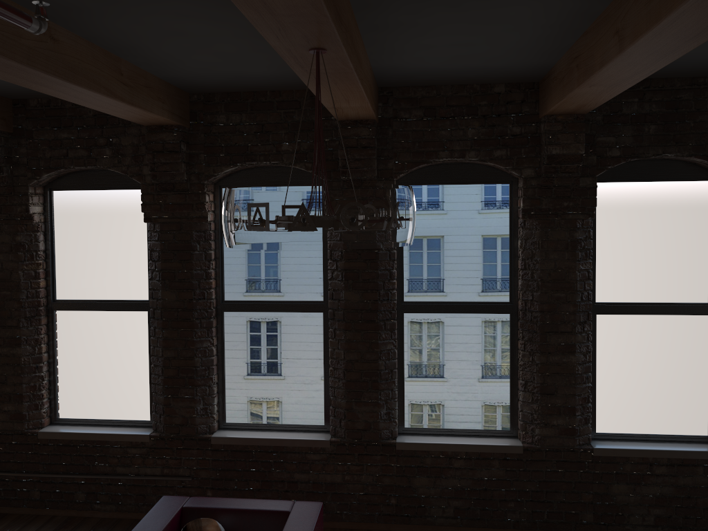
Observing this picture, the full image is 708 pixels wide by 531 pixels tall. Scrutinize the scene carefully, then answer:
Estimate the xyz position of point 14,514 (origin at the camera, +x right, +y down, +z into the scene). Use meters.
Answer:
(-2.79, 2.28, 5.04)

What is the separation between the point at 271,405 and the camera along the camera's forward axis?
499cm

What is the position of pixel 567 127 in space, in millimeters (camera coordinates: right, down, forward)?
(1490, -766, 4278)

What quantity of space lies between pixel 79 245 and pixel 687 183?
16.0 feet

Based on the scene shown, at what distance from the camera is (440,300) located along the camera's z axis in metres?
4.83

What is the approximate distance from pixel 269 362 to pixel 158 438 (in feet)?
3.51

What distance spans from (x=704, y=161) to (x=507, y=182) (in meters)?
1.38

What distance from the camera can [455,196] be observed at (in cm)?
479

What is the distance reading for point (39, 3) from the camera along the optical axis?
6.31 feet

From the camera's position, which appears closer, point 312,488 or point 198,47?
point 198,47

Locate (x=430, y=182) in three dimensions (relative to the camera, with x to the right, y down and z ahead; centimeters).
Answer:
(59, -43, 477)

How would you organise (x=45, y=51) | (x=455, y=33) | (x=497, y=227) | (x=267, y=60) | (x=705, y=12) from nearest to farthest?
1. (x=705, y=12)
2. (x=45, y=51)
3. (x=455, y=33)
4. (x=267, y=60)
5. (x=497, y=227)

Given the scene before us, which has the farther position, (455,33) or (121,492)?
(121,492)

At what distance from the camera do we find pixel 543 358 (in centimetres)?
457

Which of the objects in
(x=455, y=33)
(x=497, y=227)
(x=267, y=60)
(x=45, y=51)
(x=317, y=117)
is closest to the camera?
(x=317, y=117)

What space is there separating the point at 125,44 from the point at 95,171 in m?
1.96

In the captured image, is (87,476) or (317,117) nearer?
(317,117)

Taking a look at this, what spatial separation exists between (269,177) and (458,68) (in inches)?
68.4

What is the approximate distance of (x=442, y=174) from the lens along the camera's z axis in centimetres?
475

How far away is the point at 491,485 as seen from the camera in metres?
4.65

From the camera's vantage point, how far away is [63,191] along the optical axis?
5133mm

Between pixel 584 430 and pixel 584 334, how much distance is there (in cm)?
72

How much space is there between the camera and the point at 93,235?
512cm
